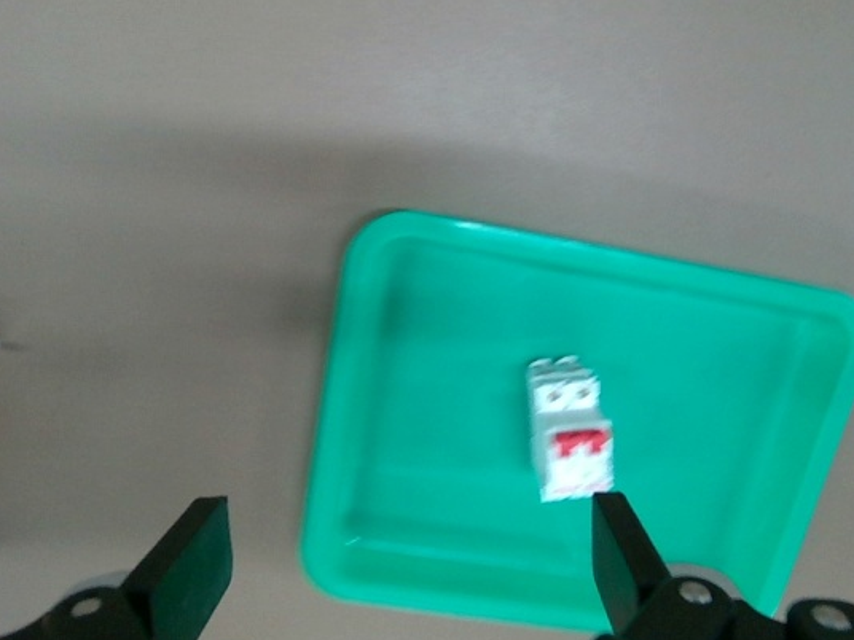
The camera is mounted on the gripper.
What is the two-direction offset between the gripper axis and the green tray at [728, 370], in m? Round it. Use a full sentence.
It's 0.20 meters to the right and 0.03 meters down in the gripper's frame.
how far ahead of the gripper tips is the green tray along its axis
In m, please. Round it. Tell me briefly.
0.24 meters forward.
